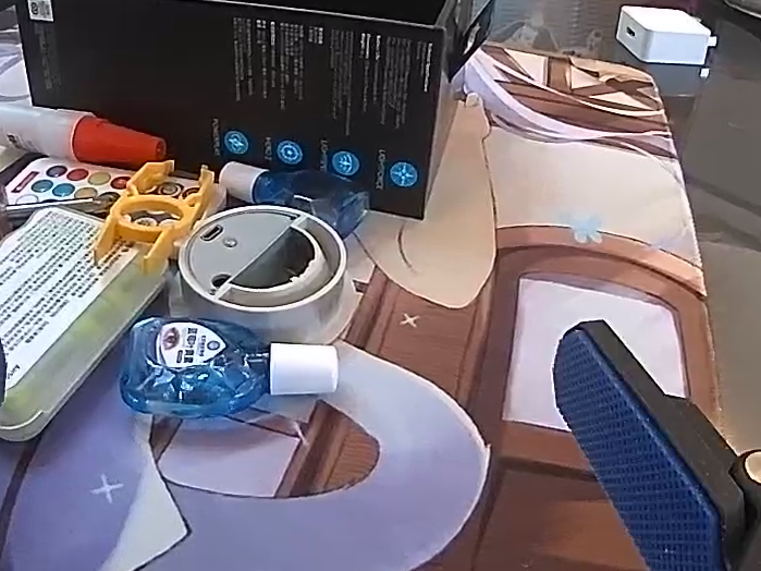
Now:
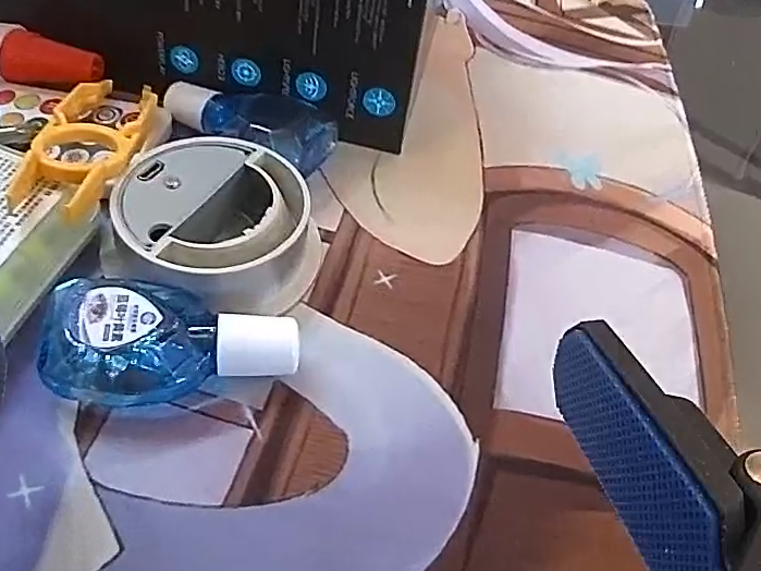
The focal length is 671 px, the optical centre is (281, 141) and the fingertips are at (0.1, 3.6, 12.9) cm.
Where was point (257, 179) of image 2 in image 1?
[301, 239]
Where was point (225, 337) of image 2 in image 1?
[277, 362]
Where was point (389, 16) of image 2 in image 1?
[409, 101]
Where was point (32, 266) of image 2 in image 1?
[113, 308]
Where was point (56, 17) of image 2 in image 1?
[122, 106]
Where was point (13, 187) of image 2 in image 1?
[96, 245]
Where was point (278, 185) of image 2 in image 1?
[319, 243]
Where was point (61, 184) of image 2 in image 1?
[136, 243]
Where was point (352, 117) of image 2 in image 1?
[381, 187]
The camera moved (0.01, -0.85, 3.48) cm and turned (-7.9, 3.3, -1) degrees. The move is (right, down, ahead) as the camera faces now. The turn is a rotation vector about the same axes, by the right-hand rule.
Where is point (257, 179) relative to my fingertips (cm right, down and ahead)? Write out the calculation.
In image 1: (301, 239)
Lens distortion: small
Without the rotation = (301, 239) rotated by (7.9, -3.3, 1) degrees = (261, 146)
Disparity in y = 146 - 179 = -33 px
Pixels from centre = 146 - 141 = 5 px
Depth = (focal length * move down - pixels from centre * move ahead) / disparity = (671 * (-0.85) - 5 * 3.48) / (-33) = (-570.35 - 17.4) / (-33) = -587.75 / (-33) = 17.8 cm
Right of the camera = (x - centre x) * depth / focal length = (257 - 281) * 17.8 / 671 = -0.6 cm
Down from the camera = (y - centre y) * depth / focal length = (179 - 141) * 17.8 / 671 = 1.0 cm
From the fingertips = (right, down, depth) - fingertips = (-0.6, 1.0, 17.8) - (0.1, 3.6, 12.9) = (-0.7, -2.6, 4.9) cm
Between the fingers? no
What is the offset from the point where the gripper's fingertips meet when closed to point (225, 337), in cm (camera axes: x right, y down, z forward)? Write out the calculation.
In image 1: (277, 362)
Lens distortion: small
Without the rotation = (277, 362) rotated by (7.9, -3.3, 1) degrees = (236, 263)
Disparity in y = 263 - 337 = -74 px
Pixels from centre = 263 - 141 = 122 px
Depth = (focal length * move down - pixels from centre * move ahead) / disparity = (671 * (-0.85) - 122 * 3.48) / (-74) = (-570.35 - 424.56) / (-74) = -994.91 / (-74) = 13.4 cm
Right of the camera = (x - centre x) * depth / focal length = (225 - 281) * 13.4 / 671 = -1.1 cm
Down from the camera = (y - centre y) * depth / focal length = (337 - 141) * 13.4 / 671 = 3.9 cm
From the fingertips = (right, down, depth) - fingertips = (-1.1, 3.9, 13.4) - (0.1, 3.6, 12.9) = (-1.2, 0.3, 0.5) cm
Between the fingers? yes
